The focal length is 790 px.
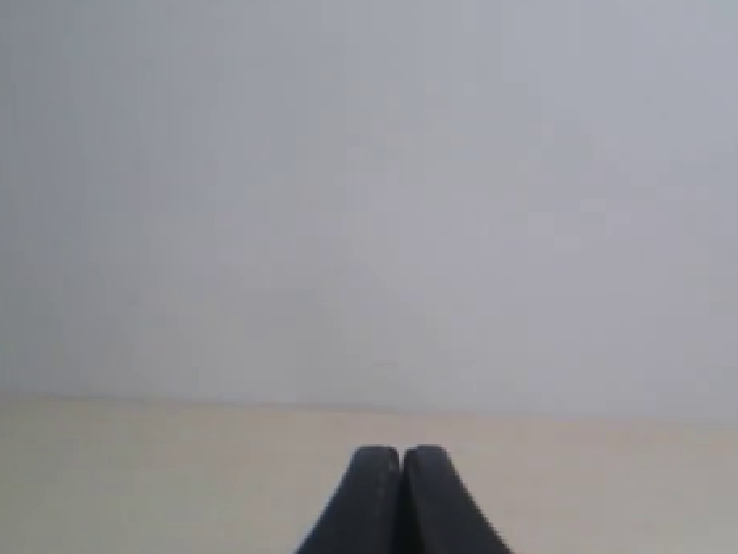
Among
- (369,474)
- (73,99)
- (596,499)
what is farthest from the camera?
(73,99)

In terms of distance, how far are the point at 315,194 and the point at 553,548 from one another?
0.383 meters

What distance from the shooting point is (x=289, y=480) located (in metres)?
0.765

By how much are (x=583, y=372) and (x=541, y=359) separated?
4.3 cm

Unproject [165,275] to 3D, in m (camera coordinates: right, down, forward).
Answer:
(-0.213, -0.002, 0.844)

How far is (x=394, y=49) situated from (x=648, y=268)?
12.05 inches

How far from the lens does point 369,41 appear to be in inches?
27.36

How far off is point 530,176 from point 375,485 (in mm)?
646

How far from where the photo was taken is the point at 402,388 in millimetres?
842

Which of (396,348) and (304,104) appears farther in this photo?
(396,348)

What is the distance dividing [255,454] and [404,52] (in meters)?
0.418

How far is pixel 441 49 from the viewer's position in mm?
685

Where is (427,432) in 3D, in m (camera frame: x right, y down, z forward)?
(0.060, 0.159, 0.815)

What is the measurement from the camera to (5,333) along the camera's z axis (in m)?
0.920

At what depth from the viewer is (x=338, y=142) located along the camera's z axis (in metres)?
0.743

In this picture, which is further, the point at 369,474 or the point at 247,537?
the point at 247,537

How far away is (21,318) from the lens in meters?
0.907

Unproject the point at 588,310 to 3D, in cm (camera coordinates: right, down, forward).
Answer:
(21.2, 3.3, 76.2)

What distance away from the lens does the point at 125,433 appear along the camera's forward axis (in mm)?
867

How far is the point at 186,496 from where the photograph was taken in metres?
0.757

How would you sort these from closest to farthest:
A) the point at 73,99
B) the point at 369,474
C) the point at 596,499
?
the point at 369,474
the point at 596,499
the point at 73,99

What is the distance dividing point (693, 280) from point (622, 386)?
0.131 meters
